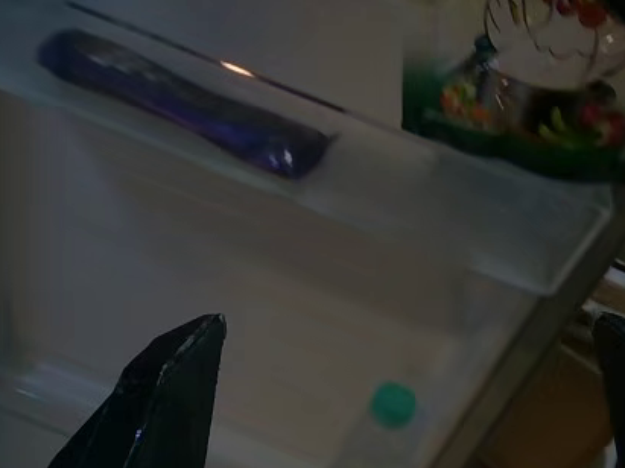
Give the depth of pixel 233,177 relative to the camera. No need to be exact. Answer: 30 centimetres
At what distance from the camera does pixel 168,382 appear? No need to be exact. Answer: 9 centimetres
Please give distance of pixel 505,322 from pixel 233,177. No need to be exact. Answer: 18 centimetres
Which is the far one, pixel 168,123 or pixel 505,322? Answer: Pixel 505,322
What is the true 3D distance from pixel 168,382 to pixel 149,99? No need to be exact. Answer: 24 centimetres
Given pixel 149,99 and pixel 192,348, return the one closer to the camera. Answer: Pixel 192,348
